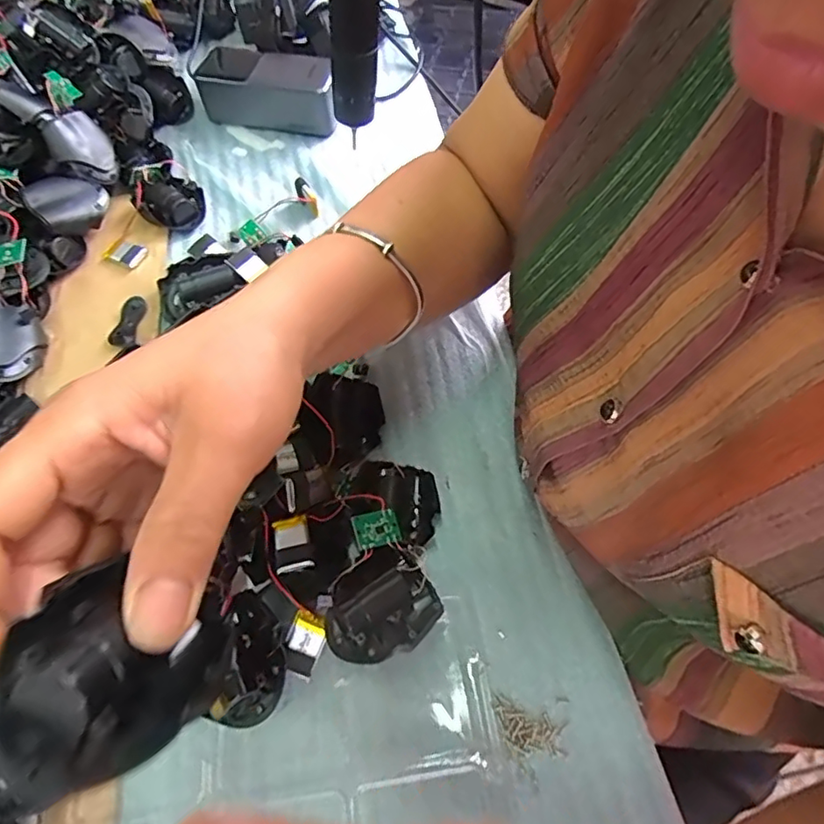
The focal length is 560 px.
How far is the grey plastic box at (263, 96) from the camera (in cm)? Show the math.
Endpoints: (193, 79), (332, 97)
Actual span ~ 13.3 cm
Span in pixels = sqrt((332 - 193)**2 + (97 - 79)**2) = 140 px
Depth = focal length * actual span / span in pixels = 560 * 13.3 / 140 = 53.2 cm
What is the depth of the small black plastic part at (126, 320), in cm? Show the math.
Endpoints: (143, 298), (119, 350)
Actual span ~ 4.3 cm
Span in pixels = sqrt((143 - 119)**2 + (350 - 298)**2) = 57 px
Depth = focal length * actual span / span in pixels = 560 * 4.3 / 57 = 42.2 cm
